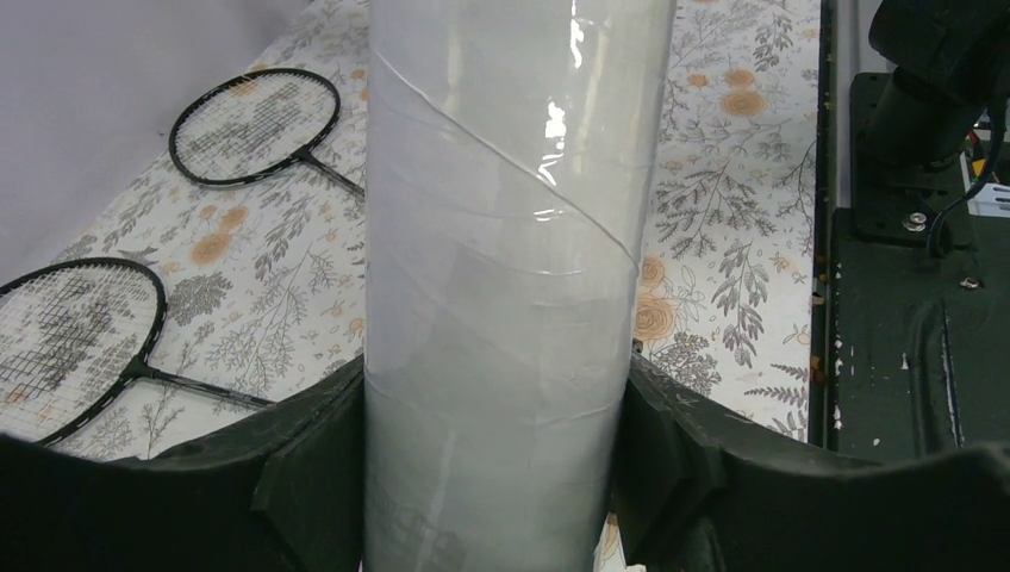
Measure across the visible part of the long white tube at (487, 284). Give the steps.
Real size ≈ 5.1 cm
Edge pixels: (367, 284), (635, 286)
Size in pixels = √((635 - 367)² + (286 - 284)²) = 268 px
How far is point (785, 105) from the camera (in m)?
0.470
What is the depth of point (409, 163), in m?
0.086
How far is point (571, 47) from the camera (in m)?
0.079
